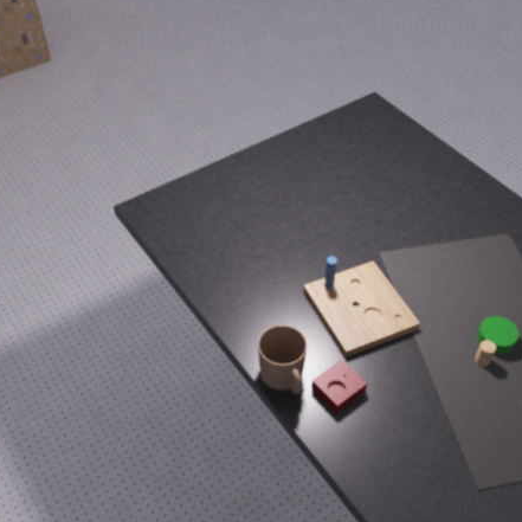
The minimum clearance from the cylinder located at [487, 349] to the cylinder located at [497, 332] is 9 millimeters.
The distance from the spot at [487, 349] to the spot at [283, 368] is 326 millimeters.
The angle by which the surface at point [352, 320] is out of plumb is 90 deg.
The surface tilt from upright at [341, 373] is 90 deg.
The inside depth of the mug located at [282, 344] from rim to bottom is 72 millimeters.
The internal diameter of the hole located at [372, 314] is 31 millimeters.
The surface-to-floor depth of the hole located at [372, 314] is 5 millimeters.
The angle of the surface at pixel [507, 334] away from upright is 90 deg.
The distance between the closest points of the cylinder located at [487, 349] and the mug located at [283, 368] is 276 millimeters.
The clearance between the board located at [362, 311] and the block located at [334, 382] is 20 millimeters.
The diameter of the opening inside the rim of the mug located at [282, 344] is 71 millimeters.
